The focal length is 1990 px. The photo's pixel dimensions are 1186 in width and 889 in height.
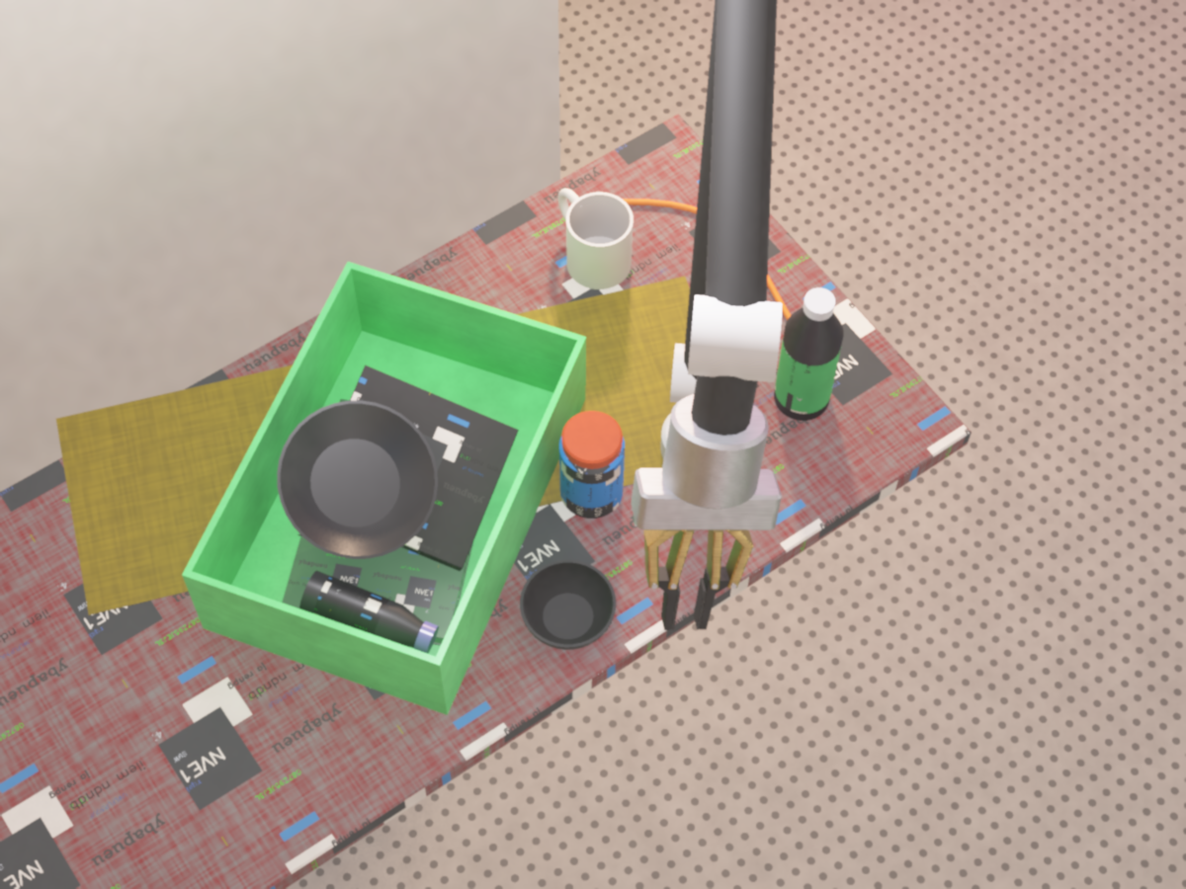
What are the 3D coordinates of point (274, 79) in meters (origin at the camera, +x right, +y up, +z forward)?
(-0.357, 0.409, 2.224)

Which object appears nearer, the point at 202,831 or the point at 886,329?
the point at 202,831

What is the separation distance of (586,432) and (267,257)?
70.1 centimetres

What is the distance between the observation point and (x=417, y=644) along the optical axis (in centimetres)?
189.7

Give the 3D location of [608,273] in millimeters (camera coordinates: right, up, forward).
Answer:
(16, 184, 2135)

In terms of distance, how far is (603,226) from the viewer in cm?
217.4

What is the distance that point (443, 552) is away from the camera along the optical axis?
194.0 cm

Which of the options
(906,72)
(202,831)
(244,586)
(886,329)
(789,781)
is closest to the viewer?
(202,831)

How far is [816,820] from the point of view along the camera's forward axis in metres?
2.747

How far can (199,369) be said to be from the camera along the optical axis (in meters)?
2.561

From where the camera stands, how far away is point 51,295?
2271 mm

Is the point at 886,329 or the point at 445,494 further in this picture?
the point at 886,329

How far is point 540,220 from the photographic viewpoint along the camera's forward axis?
220.5 cm

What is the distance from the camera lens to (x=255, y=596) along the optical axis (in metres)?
1.842

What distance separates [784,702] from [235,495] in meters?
1.158

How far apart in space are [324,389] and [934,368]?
1.327 meters

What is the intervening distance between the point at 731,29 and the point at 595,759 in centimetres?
153.9

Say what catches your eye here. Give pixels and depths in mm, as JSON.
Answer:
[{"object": "bottle", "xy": [808, 358], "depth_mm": 1974}, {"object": "jar", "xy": [591, 464], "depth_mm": 1921}]
